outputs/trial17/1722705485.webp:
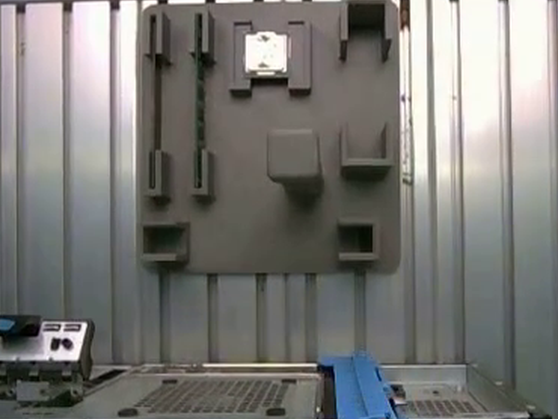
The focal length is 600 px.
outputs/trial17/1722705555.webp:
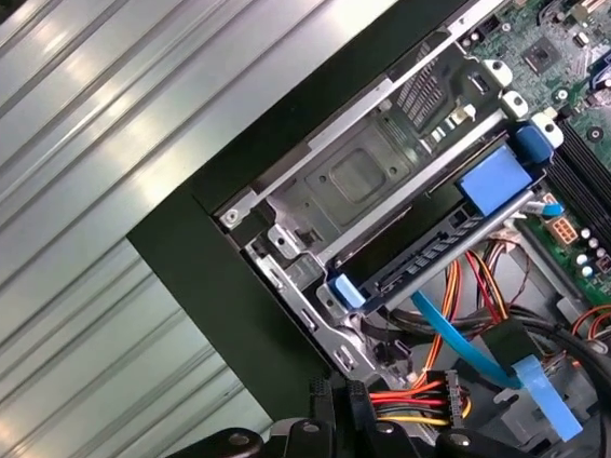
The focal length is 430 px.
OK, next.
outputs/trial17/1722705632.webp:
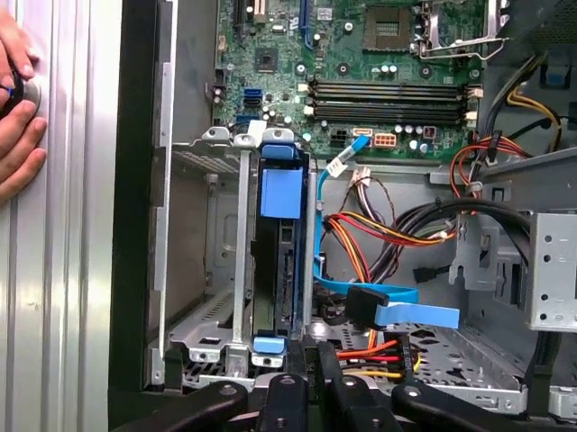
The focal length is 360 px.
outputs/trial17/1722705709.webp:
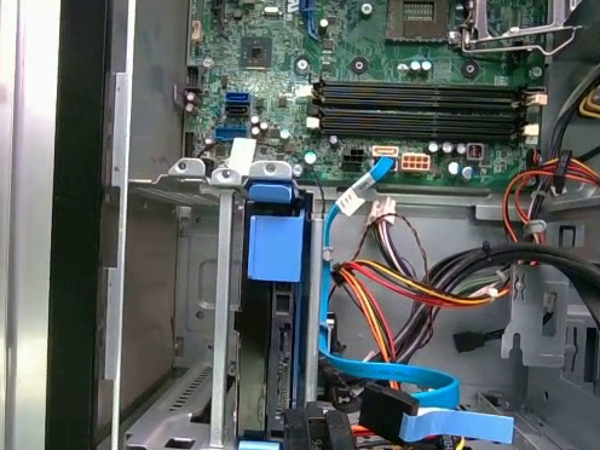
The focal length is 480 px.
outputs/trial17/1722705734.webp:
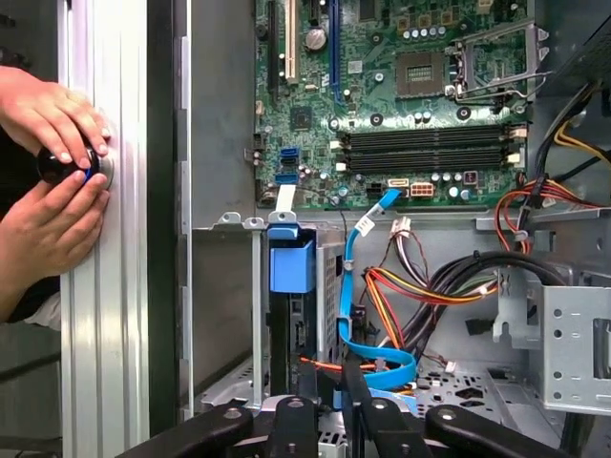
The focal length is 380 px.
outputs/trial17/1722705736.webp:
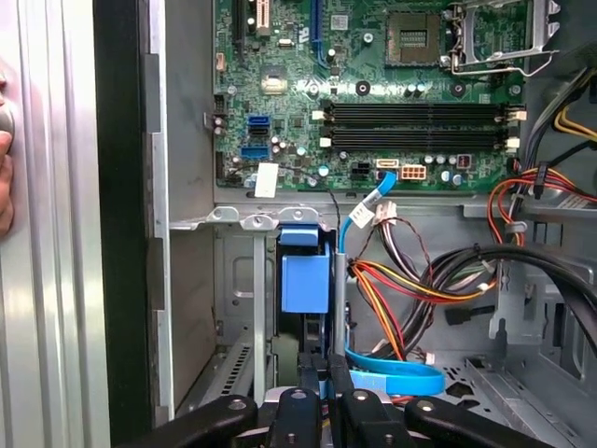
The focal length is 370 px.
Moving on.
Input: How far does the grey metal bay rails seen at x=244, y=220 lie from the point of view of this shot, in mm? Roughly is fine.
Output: 164 millimeters.
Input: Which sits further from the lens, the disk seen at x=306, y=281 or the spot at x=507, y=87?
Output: The spot at x=507, y=87.
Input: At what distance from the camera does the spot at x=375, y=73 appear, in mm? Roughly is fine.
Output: 291 millimeters.
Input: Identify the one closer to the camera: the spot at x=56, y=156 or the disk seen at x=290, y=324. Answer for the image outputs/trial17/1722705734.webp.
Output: The disk seen at x=290, y=324.
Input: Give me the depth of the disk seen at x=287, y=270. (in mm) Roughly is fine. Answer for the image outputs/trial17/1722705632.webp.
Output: 199 millimeters.
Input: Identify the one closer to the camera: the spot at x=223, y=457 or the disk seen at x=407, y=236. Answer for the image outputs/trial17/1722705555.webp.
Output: The spot at x=223, y=457.
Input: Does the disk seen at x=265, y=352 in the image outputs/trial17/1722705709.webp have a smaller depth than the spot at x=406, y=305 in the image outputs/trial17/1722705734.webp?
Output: Yes.
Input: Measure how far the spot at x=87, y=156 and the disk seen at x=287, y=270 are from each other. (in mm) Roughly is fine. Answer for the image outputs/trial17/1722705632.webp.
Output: 281 millimeters.
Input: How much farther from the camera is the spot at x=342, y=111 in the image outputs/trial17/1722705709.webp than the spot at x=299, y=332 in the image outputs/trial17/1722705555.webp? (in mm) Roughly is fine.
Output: 147 millimeters.
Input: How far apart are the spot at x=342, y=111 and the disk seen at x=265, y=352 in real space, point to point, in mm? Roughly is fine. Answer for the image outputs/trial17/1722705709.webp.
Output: 190 millimeters.
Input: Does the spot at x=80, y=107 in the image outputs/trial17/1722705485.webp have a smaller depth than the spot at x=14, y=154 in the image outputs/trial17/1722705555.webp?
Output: No.
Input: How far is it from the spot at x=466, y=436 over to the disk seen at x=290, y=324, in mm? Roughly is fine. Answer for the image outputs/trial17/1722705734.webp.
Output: 137 millimeters.
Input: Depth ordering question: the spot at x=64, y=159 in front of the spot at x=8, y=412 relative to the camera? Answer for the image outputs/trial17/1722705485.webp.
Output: No.
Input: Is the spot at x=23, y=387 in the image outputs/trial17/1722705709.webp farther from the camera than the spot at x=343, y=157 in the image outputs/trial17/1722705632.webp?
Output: Yes.
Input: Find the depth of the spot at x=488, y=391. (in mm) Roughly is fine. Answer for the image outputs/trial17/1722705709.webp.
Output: 340 millimeters.
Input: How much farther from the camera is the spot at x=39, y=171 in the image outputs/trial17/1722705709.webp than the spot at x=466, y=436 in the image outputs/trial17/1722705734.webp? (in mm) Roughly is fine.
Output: 261 millimeters.
